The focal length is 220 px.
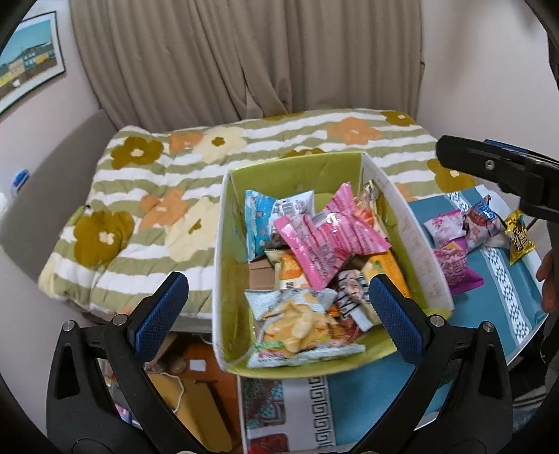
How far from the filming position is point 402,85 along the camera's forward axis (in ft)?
3.58

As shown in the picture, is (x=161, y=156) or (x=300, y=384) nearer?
(x=300, y=384)

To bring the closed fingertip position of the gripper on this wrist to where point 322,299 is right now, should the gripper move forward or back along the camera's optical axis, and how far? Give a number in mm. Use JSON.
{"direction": "forward", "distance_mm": 103}

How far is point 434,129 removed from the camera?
3.407 ft

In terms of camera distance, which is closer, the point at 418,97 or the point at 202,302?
the point at 202,302

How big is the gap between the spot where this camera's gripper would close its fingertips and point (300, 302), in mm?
92

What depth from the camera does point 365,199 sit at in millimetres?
313

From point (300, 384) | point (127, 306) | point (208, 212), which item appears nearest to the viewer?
point (300, 384)

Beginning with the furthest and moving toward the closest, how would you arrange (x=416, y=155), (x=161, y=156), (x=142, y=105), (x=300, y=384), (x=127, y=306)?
1. (x=142, y=105)
2. (x=161, y=156)
3. (x=416, y=155)
4. (x=127, y=306)
5. (x=300, y=384)

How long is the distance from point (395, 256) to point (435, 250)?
0.221 ft

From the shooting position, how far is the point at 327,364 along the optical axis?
16.6cm

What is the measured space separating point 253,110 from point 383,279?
1295 mm

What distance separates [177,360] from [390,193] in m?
1.10

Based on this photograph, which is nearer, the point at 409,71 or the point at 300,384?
the point at 300,384

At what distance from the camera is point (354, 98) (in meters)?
1.24

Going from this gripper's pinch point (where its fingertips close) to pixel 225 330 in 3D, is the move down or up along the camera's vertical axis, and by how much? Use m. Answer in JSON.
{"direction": "down", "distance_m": 0.082}

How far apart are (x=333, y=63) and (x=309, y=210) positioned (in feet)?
3.76

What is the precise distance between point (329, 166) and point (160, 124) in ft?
4.31

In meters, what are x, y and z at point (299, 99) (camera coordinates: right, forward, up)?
(0.125, 1.222, 0.727)

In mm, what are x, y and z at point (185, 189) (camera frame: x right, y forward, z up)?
(-383, 816, 101)

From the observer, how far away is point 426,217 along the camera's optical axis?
389 mm

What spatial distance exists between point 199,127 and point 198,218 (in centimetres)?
78.4

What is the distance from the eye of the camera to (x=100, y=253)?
21.34 inches

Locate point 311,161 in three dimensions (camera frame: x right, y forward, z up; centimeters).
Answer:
(5.5, 36.1, 9.0)

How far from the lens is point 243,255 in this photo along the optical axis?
331mm

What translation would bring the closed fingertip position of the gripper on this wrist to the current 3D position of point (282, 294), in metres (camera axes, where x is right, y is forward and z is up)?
(0.004, 0.102, -0.056)

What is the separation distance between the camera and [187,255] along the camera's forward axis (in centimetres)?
60.1
